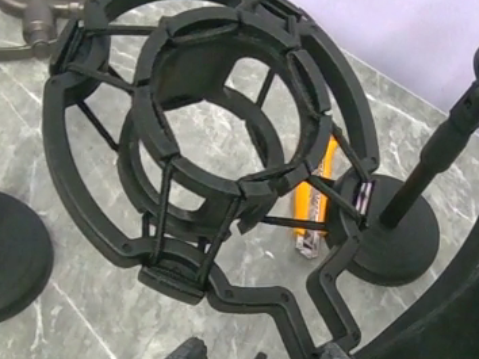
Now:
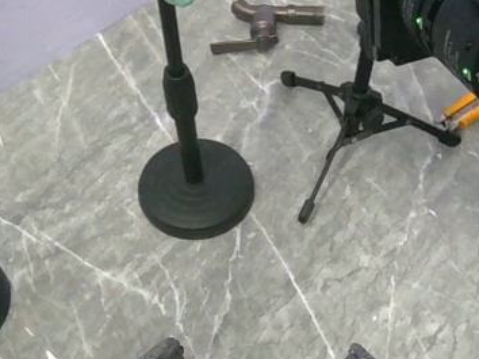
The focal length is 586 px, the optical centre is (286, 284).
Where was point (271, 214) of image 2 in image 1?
[78, 279]
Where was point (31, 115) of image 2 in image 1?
out of view
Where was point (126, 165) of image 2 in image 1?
out of view
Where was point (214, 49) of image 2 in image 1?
out of view
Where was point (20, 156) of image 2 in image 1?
out of view
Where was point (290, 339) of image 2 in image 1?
out of view
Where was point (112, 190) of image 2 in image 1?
out of view
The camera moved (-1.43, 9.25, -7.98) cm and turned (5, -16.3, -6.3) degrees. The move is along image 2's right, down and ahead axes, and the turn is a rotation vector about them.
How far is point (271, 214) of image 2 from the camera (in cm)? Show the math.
In image 1: (78, 279)
Lens distortion: small
With the camera's turn undone = (78, 279) rotated by (-5, 16.3, 6.3) degrees = (251, 317)
Disparity in y = 317 - 214 = 103 px
Pixels from centre = 317 - 284 = 33 px
Depth = (focal length * move down - pixels from centre * move ahead) / disparity = (586 * 9.25 - 33 * (-7.98)) / 103 = (5420.5 - (-263.34)) / 103 = 5683.84 / 103 = 55.2 cm
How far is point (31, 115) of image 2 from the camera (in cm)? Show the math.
In image 1: out of view, so can't triangulate
Depth: about 60.1 cm
